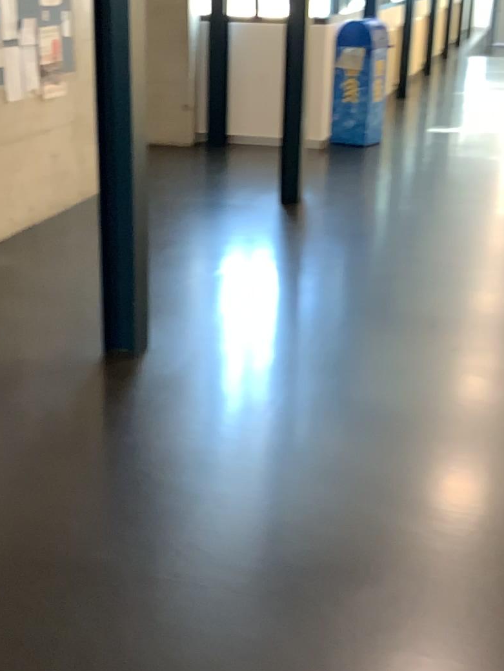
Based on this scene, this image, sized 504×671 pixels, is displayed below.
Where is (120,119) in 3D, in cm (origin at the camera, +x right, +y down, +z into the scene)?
(-52, -85, 408)

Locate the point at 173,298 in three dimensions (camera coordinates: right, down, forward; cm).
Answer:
(-38, -18, 497)

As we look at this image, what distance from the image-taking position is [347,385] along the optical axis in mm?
4060

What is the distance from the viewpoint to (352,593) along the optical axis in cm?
270

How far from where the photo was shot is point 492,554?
2.90 m

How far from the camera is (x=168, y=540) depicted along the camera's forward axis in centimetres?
293

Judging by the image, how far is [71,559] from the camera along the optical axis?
9.22 ft

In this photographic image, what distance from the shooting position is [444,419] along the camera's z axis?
3777 mm

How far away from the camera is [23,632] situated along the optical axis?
2484 millimetres

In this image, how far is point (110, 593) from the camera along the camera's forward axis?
2.66 meters

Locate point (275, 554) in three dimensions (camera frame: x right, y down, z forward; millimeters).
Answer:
(64, 613, 2878)

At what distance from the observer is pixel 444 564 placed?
9.33 feet
